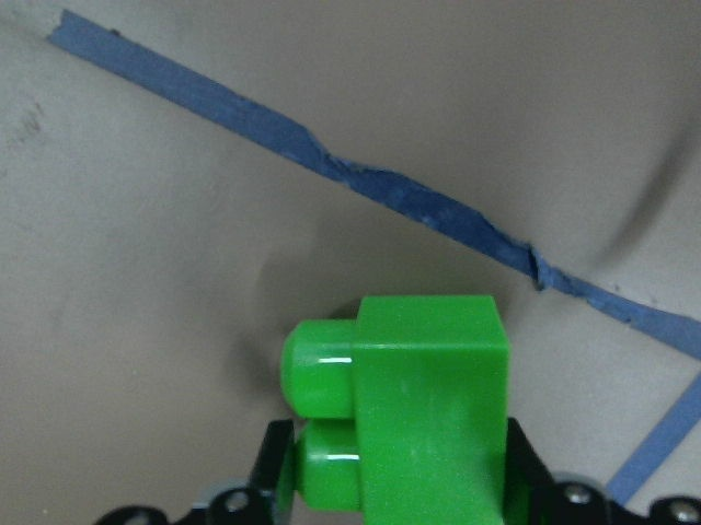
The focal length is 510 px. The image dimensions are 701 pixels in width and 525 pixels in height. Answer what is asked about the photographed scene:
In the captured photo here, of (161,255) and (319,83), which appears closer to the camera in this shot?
(319,83)

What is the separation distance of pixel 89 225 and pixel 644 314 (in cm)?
16.5

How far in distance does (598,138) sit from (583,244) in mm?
29

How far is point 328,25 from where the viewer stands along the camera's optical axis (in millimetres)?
130

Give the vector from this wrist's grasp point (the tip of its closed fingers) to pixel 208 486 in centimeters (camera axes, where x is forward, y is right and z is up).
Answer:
(2.1, -6.3, -2.2)

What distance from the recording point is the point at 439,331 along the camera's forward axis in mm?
125

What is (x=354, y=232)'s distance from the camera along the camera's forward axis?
0.146 meters

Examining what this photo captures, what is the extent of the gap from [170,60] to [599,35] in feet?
0.362

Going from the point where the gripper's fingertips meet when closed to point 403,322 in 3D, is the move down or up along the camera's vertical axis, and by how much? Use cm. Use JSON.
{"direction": "up", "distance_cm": 4.2}

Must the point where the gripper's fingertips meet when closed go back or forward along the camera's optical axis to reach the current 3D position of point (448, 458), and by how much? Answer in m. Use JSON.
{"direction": "back", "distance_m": 0.033}

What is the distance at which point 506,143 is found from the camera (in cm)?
13.4

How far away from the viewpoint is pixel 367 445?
0.423 ft

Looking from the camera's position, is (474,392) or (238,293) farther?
(238,293)

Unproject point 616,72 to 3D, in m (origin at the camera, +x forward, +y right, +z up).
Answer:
(0.127, 0.066, 0.047)

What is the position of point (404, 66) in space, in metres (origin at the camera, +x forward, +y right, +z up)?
(0.131, 0.013, 0.051)

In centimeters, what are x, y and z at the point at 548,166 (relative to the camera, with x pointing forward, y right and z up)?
(13.5, 5.2, 2.5)

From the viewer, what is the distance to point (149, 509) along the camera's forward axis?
0.348ft

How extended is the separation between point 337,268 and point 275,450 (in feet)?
0.173

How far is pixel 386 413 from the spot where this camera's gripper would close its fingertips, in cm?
4.0

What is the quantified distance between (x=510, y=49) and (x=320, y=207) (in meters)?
0.064

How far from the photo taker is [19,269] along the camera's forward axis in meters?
0.162

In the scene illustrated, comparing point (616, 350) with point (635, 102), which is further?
point (616, 350)

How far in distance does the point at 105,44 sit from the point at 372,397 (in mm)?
118

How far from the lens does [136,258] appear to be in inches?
6.15

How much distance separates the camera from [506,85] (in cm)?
13.0
